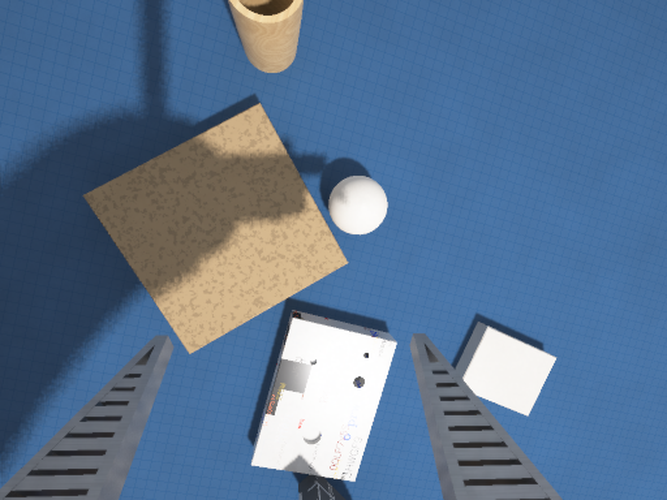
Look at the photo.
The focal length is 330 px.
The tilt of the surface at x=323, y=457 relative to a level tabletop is 0°.
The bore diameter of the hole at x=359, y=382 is 0.010 metres.
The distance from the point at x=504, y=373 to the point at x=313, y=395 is 0.163 metres.
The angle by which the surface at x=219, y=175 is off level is 0°.
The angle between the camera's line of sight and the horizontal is 80°.
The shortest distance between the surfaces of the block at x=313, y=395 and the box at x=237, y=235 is 0.015 metres.
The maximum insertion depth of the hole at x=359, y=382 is 0.012 metres.
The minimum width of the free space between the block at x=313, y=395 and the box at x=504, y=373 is 0.066 metres.
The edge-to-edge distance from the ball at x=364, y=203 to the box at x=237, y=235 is 0.005 metres.
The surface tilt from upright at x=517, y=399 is 90°.
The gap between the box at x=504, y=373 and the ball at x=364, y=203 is 0.129 metres.
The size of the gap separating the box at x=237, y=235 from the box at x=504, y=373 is 0.132 metres.
